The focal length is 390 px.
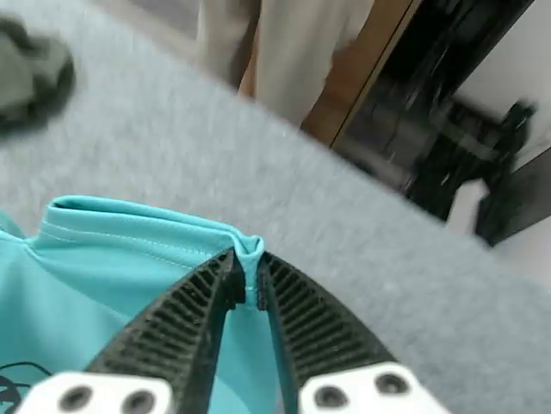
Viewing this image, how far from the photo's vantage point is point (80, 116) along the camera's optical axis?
1.448 feet

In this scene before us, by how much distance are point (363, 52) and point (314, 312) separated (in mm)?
776

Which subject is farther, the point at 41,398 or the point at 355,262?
the point at 355,262

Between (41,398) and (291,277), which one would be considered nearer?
(41,398)

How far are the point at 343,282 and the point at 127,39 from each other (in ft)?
1.336

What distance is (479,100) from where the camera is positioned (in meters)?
1.092

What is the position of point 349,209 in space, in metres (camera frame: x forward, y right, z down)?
(0.443, 0.089, 0.008)

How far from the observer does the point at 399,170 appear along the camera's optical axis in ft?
3.983

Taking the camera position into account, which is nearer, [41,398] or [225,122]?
[41,398]

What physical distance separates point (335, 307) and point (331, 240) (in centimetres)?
32.4

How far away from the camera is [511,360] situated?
397mm

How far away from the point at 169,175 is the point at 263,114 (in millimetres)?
144

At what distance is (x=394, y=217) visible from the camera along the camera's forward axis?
0.447 meters

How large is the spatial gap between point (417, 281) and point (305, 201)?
0.481ft

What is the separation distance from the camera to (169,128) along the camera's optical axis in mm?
454

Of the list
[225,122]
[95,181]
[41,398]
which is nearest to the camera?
[41,398]

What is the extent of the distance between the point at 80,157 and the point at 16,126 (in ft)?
0.260

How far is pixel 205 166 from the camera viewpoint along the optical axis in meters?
0.437

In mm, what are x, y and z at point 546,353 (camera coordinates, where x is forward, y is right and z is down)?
(407, 288, 158)

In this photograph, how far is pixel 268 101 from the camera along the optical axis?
27.58 inches

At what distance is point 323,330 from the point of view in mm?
94

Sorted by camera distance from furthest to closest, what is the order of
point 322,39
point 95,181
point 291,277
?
point 322,39 > point 95,181 > point 291,277

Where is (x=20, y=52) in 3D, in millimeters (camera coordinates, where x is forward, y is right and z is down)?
(408, -261, -156)
